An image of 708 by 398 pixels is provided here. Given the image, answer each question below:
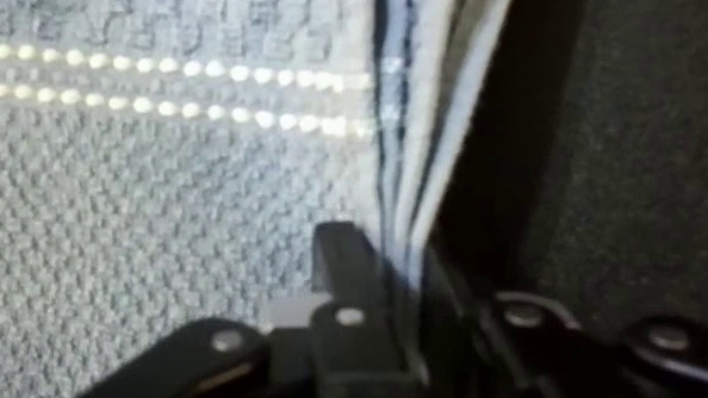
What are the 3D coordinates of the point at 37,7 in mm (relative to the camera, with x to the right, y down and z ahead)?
(-69, -42, 184)

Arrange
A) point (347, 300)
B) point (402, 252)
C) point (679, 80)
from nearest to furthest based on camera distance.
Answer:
point (347, 300), point (402, 252), point (679, 80)

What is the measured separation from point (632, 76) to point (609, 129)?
0.47 inches

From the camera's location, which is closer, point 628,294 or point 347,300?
point 347,300

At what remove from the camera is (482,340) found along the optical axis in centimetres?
13.0

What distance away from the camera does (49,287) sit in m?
0.186

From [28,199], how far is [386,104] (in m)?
0.081

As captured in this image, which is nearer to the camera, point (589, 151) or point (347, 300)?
point (347, 300)

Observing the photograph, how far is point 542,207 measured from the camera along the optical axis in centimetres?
20.1

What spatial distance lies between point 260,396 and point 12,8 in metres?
0.113

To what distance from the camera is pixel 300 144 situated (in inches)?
7.05

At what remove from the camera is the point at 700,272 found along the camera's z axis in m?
0.195

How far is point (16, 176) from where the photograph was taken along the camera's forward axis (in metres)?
0.186

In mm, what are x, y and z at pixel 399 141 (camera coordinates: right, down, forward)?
(9, -11, 177)

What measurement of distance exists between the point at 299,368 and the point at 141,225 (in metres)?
0.074

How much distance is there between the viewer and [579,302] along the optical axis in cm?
20.0

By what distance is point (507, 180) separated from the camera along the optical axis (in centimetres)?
20.2

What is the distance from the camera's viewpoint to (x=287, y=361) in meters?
0.126

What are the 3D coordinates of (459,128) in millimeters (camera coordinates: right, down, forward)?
(20, -14, 174)

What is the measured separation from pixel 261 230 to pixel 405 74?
43mm

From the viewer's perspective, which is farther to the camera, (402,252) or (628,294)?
(628,294)

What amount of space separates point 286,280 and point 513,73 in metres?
0.069

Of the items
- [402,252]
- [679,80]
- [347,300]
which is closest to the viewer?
[347,300]
